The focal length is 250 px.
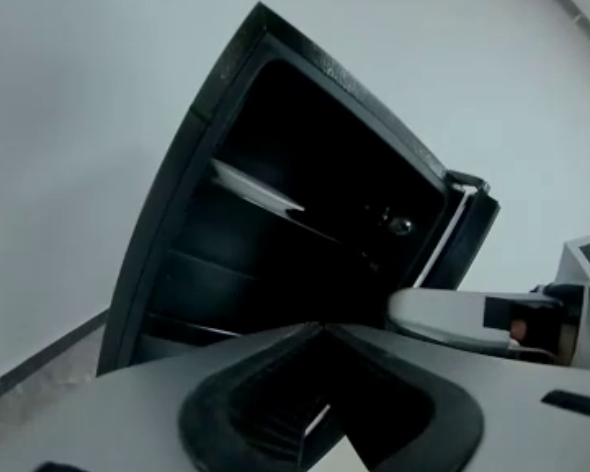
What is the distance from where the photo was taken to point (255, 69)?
18.3 centimetres

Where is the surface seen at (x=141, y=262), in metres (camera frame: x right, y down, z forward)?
(-0.142, 0.027, 0.215)

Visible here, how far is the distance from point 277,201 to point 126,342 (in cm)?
27.9

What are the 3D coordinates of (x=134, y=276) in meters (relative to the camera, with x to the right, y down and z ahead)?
(-0.152, 0.042, 0.218)

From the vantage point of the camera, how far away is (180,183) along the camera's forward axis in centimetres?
20.0

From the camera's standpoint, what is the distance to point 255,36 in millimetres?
168

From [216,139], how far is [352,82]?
0.489 feet

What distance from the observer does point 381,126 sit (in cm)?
25.3

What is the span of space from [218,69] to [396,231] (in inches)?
13.26

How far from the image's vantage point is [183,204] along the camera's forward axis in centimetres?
21.1

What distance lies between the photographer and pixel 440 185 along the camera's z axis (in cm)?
32.4

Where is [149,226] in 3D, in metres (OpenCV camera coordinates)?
(-0.129, -0.006, 0.206)

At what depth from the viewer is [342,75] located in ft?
0.700

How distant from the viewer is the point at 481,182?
29.7cm

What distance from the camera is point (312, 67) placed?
0.202 metres

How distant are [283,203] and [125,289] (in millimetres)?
256
